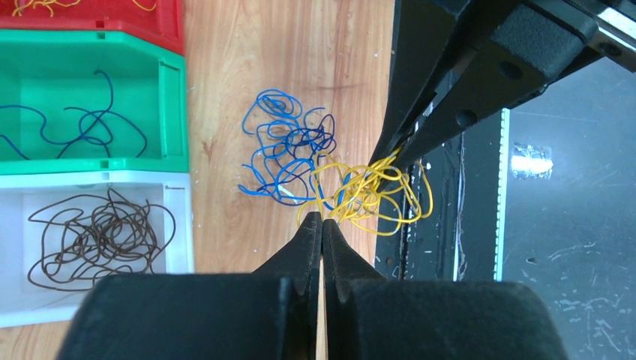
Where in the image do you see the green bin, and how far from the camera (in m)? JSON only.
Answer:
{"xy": [171, 112], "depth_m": 0.317}

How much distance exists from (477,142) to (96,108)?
44.5 cm

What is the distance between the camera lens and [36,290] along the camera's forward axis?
0.297 meters

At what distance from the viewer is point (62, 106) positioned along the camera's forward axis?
0.337m

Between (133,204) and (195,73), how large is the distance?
15.8 cm

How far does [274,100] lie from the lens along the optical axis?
37.5 cm

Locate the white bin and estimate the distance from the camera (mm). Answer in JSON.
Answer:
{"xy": [180, 226], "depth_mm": 313}

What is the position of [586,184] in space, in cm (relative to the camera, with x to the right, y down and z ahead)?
(35.4, 0.2, 43.2)

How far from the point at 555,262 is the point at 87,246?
1.803 ft

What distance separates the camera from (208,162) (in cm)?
36.0

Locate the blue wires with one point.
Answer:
(281, 154)

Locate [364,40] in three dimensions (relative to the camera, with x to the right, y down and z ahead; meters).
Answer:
(0.051, -0.176, 0.399)

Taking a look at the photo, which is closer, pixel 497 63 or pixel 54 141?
pixel 497 63

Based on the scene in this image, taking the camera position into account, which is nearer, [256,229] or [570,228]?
[256,229]

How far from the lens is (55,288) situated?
0.298 metres

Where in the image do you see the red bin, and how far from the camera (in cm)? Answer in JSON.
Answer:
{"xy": [169, 31], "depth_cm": 32.1}

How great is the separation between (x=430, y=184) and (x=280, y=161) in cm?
18.6

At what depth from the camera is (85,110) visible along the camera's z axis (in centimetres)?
33.1

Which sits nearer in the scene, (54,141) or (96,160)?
(96,160)

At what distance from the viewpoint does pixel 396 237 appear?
1.307 feet

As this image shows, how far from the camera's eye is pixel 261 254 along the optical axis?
0.363 metres
